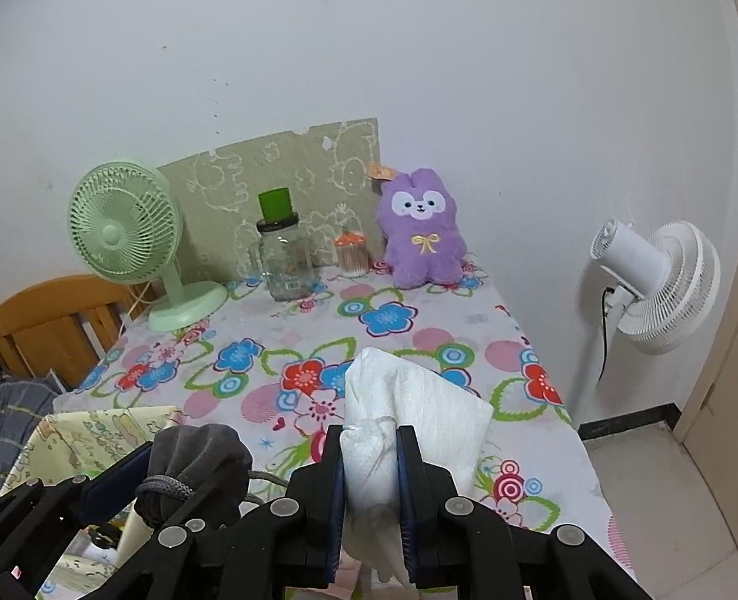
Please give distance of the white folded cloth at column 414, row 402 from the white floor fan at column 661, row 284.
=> Roughly 66.6 centimetres.
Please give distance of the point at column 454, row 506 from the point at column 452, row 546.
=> Roughly 1.0 centimetres.
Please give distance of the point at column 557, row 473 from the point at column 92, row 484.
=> Roughly 32.8 centimetres.
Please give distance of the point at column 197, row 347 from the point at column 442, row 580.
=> Roughly 55.2 centimetres.
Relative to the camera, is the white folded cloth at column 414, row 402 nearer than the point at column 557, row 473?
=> Yes.
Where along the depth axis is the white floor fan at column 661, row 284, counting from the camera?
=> Roughly 52.6 centimetres.
